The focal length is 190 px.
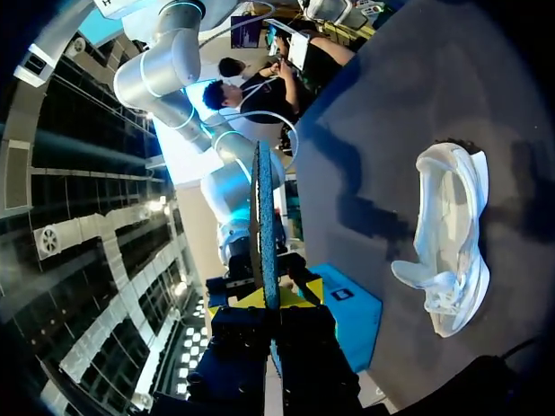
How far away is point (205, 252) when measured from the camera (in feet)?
8.10

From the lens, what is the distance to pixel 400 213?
339mm

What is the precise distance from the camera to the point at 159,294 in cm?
466.3

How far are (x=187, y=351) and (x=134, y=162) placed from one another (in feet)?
20.00

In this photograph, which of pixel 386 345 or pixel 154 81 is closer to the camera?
pixel 154 81

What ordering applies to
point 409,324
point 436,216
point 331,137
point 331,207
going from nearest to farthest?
point 436,216
point 409,324
point 331,137
point 331,207

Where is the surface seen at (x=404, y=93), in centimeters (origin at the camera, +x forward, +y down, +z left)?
(25.0, -21.8, -24.0)

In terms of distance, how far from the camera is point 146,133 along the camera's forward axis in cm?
492.3

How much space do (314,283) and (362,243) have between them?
369 mm

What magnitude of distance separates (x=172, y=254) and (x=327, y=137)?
6932mm

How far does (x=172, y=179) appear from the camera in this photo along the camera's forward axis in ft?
6.13

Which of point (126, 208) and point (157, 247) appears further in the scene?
point (157, 247)

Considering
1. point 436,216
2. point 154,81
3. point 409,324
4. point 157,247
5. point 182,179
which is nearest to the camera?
point 436,216

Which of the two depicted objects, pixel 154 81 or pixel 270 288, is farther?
pixel 154 81

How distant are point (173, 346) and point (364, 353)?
6482 millimetres

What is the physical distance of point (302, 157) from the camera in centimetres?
88.8

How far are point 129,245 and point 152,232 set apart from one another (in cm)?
123.0

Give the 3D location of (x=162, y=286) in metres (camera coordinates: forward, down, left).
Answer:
(4.967, 2.507, 3.712)

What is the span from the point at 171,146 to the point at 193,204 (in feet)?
2.79

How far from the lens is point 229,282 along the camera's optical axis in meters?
0.23

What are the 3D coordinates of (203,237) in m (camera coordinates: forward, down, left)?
(2.403, 0.395, 0.998)

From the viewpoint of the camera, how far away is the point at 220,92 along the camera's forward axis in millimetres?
1079

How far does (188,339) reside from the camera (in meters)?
4.66
